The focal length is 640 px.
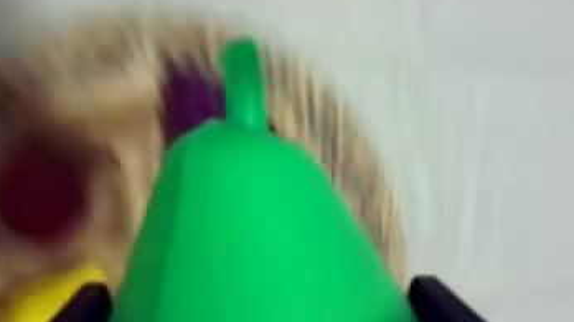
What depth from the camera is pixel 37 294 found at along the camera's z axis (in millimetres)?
325

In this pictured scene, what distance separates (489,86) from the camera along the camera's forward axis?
1.546ft

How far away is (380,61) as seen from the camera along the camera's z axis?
0.430 m

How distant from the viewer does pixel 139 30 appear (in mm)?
356

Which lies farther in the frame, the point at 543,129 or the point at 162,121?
the point at 543,129

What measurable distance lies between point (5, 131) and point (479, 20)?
0.345 metres

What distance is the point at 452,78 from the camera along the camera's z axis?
45.6cm

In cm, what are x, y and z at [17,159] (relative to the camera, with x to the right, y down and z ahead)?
(-14.8, -0.1, 33.0)

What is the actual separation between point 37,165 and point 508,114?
13.67 inches

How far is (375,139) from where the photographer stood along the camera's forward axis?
0.426m

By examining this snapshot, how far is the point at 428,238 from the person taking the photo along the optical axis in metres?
0.447

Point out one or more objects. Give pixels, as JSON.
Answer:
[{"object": "pear", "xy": [251, 210]}]

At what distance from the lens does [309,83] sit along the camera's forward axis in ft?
1.324

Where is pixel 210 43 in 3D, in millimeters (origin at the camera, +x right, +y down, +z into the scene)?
(-45, -69, 372)

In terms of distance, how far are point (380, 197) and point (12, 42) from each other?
249 millimetres

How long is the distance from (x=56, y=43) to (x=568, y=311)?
46.1 cm

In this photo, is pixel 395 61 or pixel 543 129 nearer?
pixel 395 61

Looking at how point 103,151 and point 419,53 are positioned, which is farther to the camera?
point 419,53
